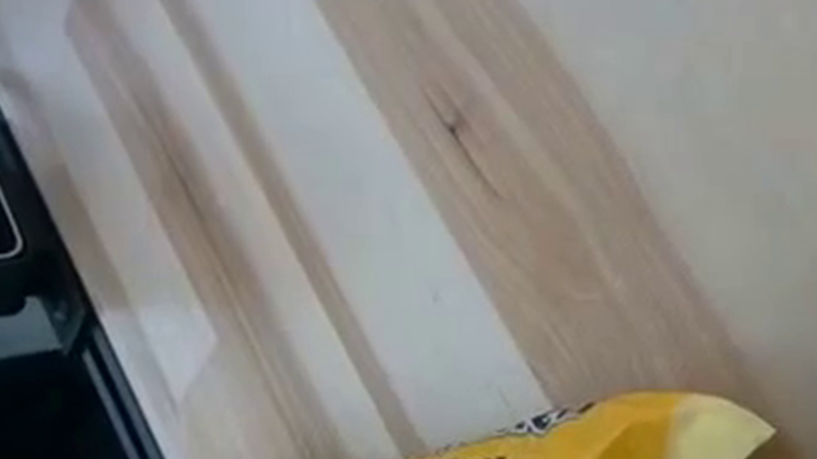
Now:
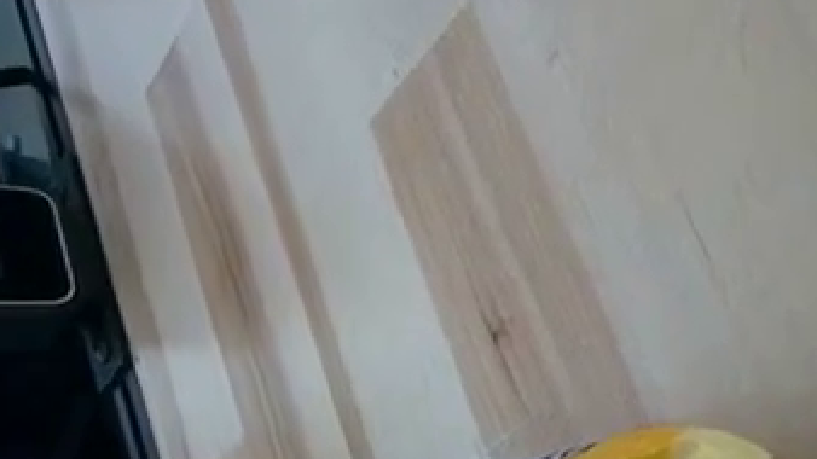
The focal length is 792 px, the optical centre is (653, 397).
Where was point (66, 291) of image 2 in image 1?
[14, 244]
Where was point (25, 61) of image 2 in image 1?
out of view
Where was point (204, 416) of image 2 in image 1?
[174, 336]
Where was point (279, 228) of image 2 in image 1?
[220, 111]
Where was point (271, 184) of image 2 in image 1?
[206, 70]
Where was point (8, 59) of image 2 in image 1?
out of view
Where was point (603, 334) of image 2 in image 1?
[555, 86]
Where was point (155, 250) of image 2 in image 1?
[100, 185]
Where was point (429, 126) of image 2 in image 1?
out of view
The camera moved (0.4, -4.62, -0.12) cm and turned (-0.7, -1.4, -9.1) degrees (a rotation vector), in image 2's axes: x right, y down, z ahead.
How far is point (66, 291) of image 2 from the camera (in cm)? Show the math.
Same point in image 1: (14, 244)
Lens distortion: too large to triangulate
Depth ≈ 24.6 cm
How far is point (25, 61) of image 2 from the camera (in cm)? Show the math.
Same point in image 1: out of view, so can't triangulate
Depth ≈ 28.9 cm
